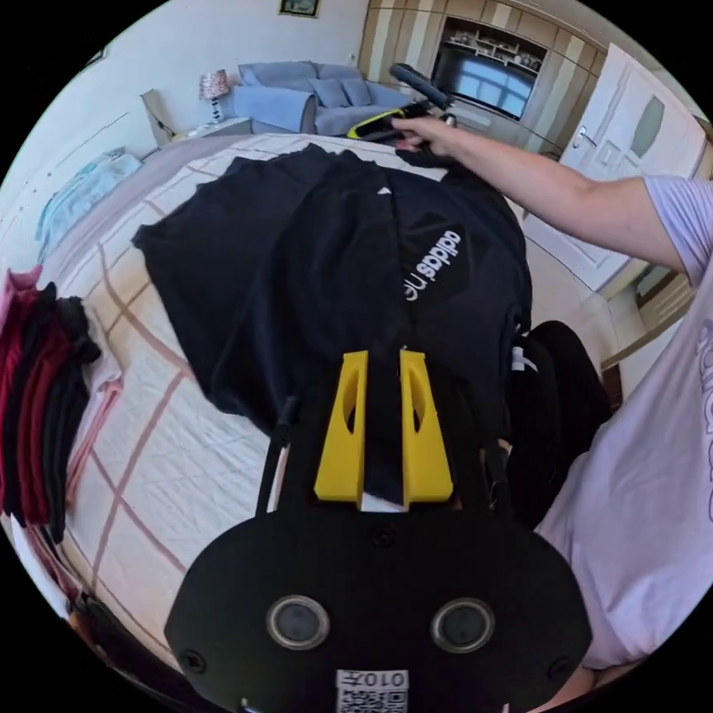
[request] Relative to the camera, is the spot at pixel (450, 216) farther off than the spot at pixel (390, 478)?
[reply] yep
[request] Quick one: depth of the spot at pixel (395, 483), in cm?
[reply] 19.6 centimetres
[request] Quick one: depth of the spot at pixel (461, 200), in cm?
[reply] 41.0 centimetres
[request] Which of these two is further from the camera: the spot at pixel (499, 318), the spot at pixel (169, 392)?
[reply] the spot at pixel (499, 318)
